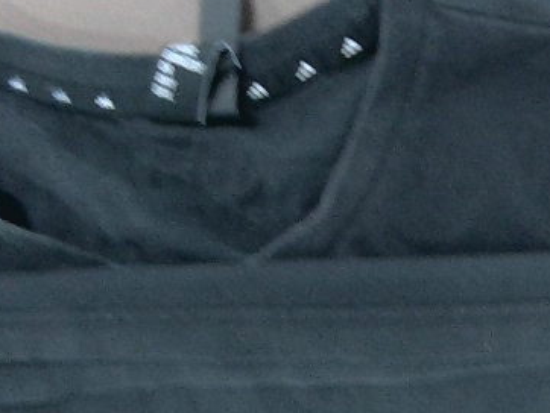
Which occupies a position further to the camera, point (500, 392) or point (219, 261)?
point (219, 261)

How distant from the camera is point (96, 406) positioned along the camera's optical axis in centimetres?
26.9

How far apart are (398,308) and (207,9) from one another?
0.433 feet

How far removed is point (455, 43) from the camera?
240 mm

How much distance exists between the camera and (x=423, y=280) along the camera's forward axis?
0.242m

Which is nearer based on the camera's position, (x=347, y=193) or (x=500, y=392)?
(x=500, y=392)

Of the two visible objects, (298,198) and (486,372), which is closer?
(486,372)

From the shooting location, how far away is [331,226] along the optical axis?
25.9cm

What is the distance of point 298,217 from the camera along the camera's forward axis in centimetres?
26.8

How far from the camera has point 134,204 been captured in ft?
0.923

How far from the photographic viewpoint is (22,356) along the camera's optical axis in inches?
10.60

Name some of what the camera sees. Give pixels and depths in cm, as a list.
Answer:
- black T-shirt (345, 407): 24.4 cm

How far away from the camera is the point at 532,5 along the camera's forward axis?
235 mm

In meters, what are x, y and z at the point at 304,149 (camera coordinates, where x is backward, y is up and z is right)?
(-0.264, 0.021, 0.011)

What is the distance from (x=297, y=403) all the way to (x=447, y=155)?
105 mm

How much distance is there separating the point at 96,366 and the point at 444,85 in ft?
0.535

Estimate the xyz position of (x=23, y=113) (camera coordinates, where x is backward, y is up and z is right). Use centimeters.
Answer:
(-28.8, 3.6, -9.8)

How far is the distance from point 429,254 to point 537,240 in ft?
0.128
